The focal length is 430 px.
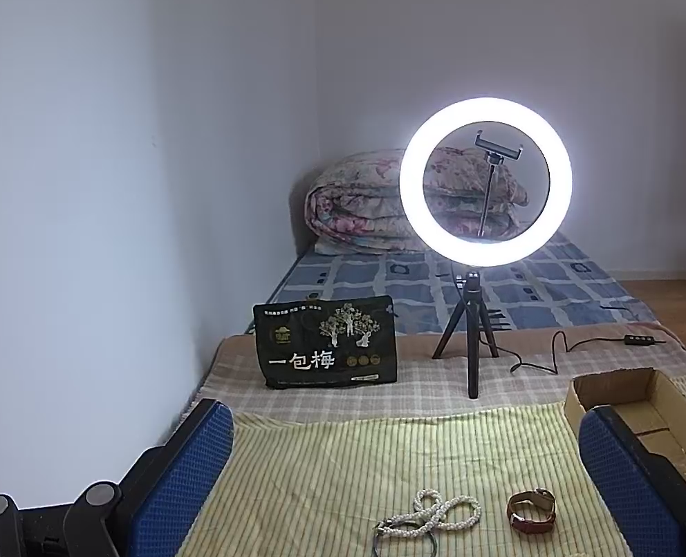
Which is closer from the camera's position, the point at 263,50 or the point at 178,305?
the point at 178,305

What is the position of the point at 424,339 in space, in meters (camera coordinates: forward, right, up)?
(0.847, 0.163, -0.124)

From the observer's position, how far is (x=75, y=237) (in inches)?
17.53

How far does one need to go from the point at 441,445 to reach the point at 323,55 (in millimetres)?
1685

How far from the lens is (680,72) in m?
1.407

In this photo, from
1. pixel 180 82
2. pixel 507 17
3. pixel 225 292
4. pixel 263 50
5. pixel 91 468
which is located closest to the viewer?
pixel 91 468

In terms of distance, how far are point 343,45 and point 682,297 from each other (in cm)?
198.5

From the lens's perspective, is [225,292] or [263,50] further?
[263,50]

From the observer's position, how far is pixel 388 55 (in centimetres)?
166.6

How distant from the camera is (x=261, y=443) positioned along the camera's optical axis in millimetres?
584

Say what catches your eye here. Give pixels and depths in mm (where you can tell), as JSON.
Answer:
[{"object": "long pearl necklace", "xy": [446, 514]}, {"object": "tripod", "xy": [473, 319], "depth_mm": 674}, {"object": "yellow striped cloth", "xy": [297, 540], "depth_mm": 423}, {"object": "brown leather watch", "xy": [531, 512], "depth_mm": 416}, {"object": "folded quilt", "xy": [359, 209], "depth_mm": 1387}, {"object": "dark bangle", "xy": [404, 551]}]

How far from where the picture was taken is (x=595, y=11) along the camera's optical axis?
1.414 m

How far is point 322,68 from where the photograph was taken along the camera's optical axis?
1720mm

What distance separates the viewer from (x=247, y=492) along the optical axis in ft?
1.619

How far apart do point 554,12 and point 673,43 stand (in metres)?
0.654

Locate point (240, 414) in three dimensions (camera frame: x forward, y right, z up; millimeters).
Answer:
(641, -166, -213)

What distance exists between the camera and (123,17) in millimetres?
471

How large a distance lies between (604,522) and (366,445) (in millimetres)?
339
